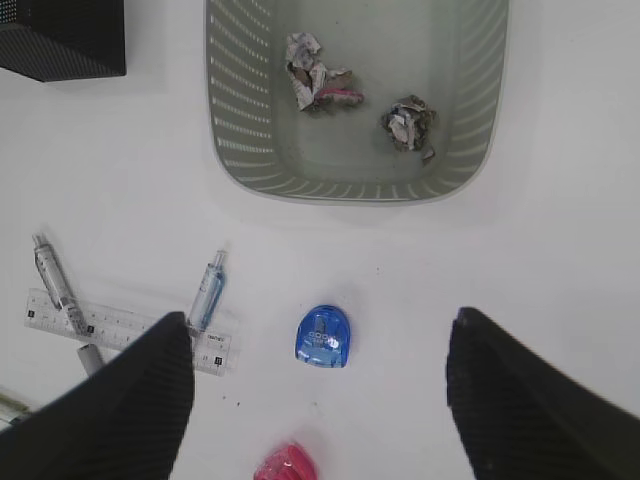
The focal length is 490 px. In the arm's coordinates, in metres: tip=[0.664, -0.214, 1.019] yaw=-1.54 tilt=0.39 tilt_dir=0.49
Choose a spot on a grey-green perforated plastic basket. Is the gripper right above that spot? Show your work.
Grey-green perforated plastic basket: at (436, 50)
Going straight down, the gripper lands at: (369, 231)
Offset right in the image ≈ 0.045 m
Offset up in the image ≈ 0.123 m
Image right, in the arm's axes = (cos(yaw), sin(yaw)) = (cos(-1.54), sin(-1.54)) = (0.031, -1.000)
Image up, in the arm's axes = (-sin(yaw), cos(yaw)) = (1.000, 0.031)
Move = offset right * image right + offset up * image up = 0.045 * (0.031, -1.000) + 0.123 * (1.000, 0.031) = (0.124, -0.041) m
New position = tip + move = (0.664, -0.214) + (0.124, -0.041) = (0.788, -0.255) m
Distance to move = sqrt(0.124^2 + (-0.041)^2) = 0.131 m
Lined up (within 0.02 m)? 0.131 >= 0.02, so no
